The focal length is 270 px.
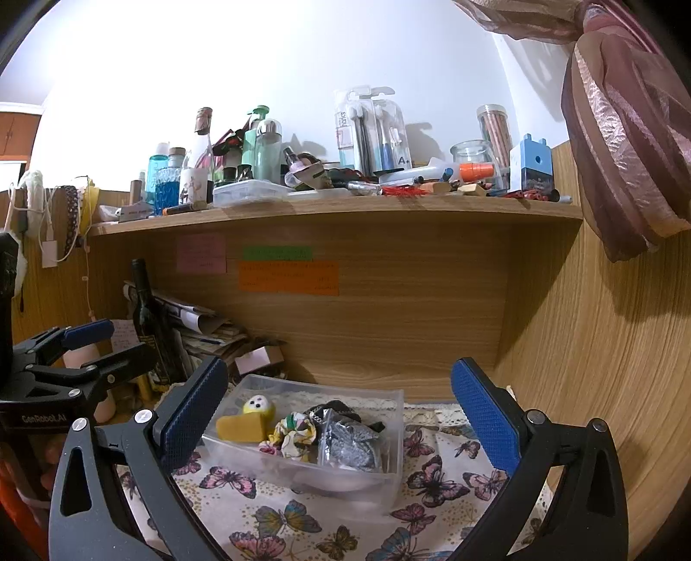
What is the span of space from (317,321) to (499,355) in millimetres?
363

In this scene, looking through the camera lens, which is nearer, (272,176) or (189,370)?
(272,176)

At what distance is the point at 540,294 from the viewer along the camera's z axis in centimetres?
29.9

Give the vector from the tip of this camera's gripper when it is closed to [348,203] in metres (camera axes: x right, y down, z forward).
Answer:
(0.008, -0.114, 0.113)

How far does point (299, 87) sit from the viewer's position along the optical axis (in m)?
0.44

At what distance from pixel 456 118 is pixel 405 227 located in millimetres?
249

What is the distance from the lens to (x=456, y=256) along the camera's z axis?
0.43 meters

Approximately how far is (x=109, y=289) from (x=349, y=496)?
0.57 m

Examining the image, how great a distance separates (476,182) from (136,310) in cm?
54.1

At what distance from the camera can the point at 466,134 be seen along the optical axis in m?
0.40

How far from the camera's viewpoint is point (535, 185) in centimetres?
24.6

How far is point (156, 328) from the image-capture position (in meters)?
0.38

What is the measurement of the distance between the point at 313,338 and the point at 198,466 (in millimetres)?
323

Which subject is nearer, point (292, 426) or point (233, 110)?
point (292, 426)

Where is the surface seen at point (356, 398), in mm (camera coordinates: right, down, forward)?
(27, 174, 388)

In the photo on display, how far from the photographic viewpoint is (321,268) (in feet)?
1.59

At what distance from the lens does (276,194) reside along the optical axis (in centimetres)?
25.8

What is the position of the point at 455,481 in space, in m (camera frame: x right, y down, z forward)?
(0.151, 0.254, 0.252)

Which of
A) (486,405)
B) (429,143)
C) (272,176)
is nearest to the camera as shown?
(486,405)

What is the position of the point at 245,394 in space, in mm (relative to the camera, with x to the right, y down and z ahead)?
(-154, 180, 398)

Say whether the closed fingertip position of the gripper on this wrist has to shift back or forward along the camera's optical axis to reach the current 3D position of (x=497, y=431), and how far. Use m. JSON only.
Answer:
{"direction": "back", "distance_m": 0.065}

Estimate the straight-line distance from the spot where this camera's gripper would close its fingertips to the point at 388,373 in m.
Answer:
0.41

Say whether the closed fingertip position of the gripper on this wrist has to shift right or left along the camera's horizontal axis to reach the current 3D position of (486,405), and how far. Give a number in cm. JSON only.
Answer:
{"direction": "right", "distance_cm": 4.9}

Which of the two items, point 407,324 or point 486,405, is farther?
point 407,324

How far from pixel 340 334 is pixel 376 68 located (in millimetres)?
550

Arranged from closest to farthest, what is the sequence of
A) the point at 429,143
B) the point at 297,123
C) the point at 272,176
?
the point at 272,176, the point at 429,143, the point at 297,123

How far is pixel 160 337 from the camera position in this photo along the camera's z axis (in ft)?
1.25
